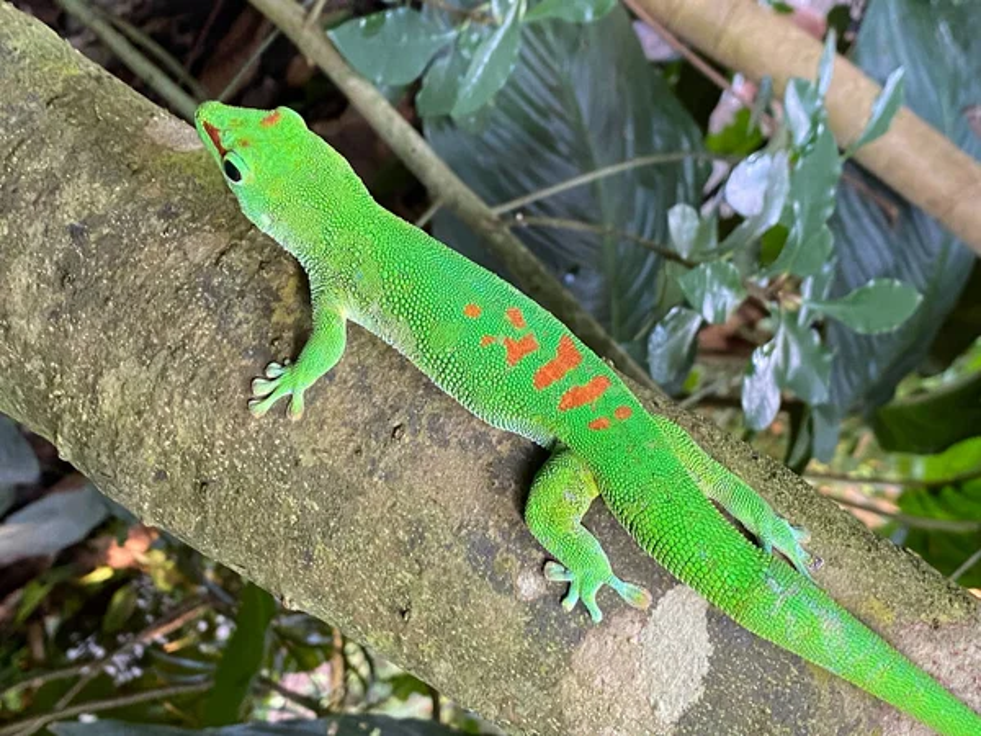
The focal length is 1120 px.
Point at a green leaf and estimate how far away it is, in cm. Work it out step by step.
Position in the image: (239, 658)
Edges: (216, 725), (262, 589)
Size in the image = √((262 − 216)² + (725 − 589)²) = 144 px
Physical size ≈ 4.1 cm
Depth = focal length × physical size ÷ size in the image = 1120 × 4.1 ÷ 144 = 31.9 cm
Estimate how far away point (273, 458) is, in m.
0.20
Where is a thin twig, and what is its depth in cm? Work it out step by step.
Position in the image: (600, 175)
Edges: (491, 208), (726, 157)
Size in the image = √((726 − 491)² + (208 − 157)²) = 240 px
Physical size ≈ 6.6 cm
Depth = focal length × physical size ÷ size in the image = 1120 × 6.6 ÷ 240 = 30.8 cm
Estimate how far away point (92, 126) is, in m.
0.20
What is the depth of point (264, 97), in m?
0.35
